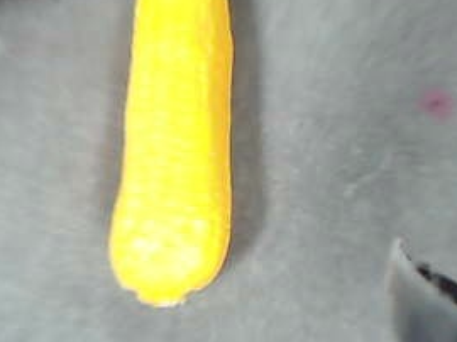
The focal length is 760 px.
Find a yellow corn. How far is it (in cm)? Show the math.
Position in the image: (173, 205)
Edges: (126, 122), (229, 127)
Apparent span = √((229 − 126)² + (127 − 122)²) = 103 px
Actual span ≈ 3.7 cm
Depth = focal length × actual span ÷ apparent span = 760 × 3.7 ÷ 103 = 27.3 cm
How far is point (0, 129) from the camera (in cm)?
31.8
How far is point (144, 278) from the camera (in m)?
0.257
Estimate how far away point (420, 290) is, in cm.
11.7
